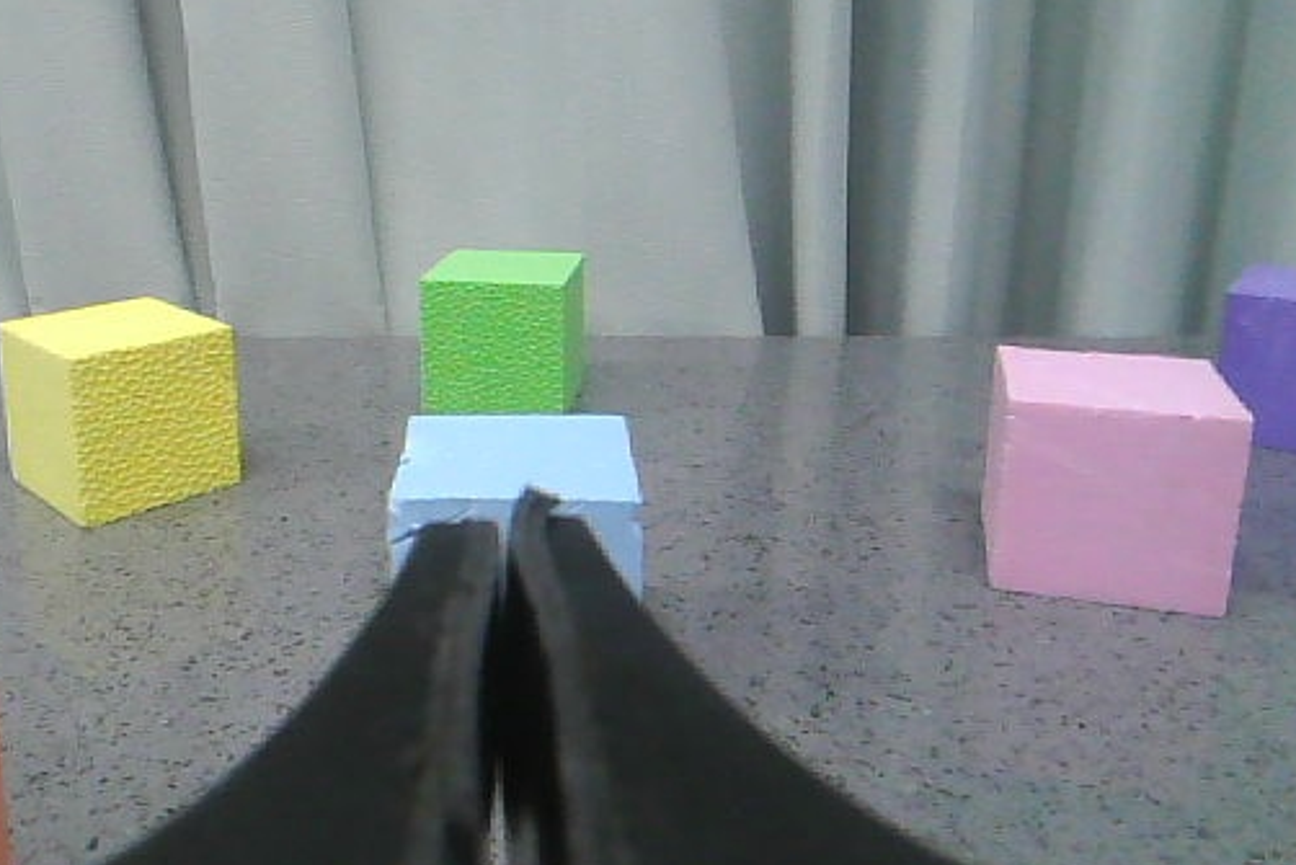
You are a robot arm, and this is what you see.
From the image, the width of the textured yellow cube near (122, 391) is estimated at 8.4 centimetres.
The Euclidean distance from the pale pink cube near (1113, 453) to the textured yellow cube near (122, 391) measures 30.6 centimetres.
Between the green cube near (502, 311) and the blue block near (465, 466), the one that lies farther from the camera is the green cube.
Relative to the camera, the large purple cube near (1268, 362) sits at a depth of 48.4 centimetres.
